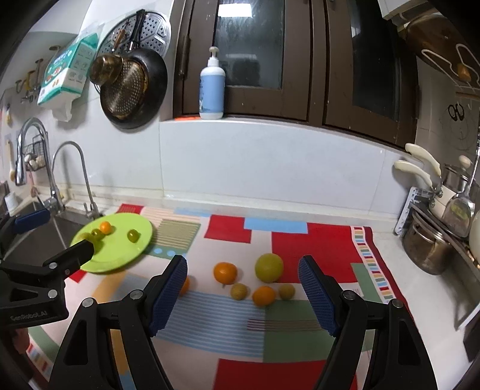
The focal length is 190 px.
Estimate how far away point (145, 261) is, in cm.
31.5
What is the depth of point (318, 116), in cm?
41.0
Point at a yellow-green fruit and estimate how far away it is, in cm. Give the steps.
Location: (269, 265)
Opposite edges: (254, 268), (283, 268)
Size in pixels = 283 - 254 = 29 px
Real size ~ 4.7 cm
Depth = focal length * real size / size in pixels = 190 * 4.7 / 29 = 30.8 cm
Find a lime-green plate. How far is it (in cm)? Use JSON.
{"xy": [115, 252], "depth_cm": 31.5}
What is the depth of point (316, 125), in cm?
42.3
